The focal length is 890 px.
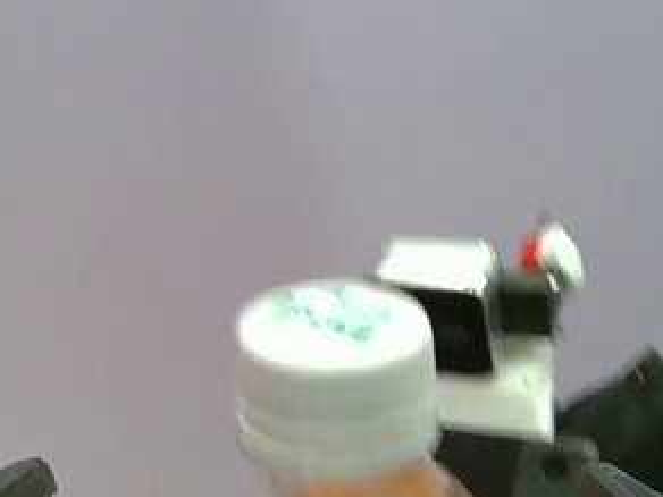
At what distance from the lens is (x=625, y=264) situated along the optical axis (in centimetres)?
64.9

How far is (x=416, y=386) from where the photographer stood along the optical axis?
5.38 inches

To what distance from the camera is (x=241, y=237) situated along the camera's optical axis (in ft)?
2.448

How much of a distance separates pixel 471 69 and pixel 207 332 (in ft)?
1.014

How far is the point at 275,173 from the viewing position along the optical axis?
2.385ft

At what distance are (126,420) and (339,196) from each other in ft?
0.978

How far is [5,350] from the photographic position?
2.782 feet

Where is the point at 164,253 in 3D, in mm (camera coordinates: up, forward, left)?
(-5, 774, 143)

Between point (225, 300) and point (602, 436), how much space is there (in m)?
0.477

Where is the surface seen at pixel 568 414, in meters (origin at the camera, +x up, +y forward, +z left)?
(-0.065, 0.341, -0.093)

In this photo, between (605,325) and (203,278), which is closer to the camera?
(605,325)

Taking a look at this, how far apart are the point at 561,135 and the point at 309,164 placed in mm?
194

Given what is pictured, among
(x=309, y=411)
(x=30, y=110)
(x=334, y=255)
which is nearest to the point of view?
(x=309, y=411)

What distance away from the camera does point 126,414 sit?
0.813 metres

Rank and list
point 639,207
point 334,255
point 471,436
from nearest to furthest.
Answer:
point 471,436 < point 639,207 < point 334,255

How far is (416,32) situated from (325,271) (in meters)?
0.194

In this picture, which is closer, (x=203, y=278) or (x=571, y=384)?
(x=571, y=384)

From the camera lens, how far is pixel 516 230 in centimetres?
67.1

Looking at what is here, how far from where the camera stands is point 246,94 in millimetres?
725

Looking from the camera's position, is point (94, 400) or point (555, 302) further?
point (94, 400)

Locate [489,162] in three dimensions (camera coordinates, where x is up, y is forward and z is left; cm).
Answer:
(6.2, 67.0, -11.7)

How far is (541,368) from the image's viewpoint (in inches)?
11.26

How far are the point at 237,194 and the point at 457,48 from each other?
0.687 ft
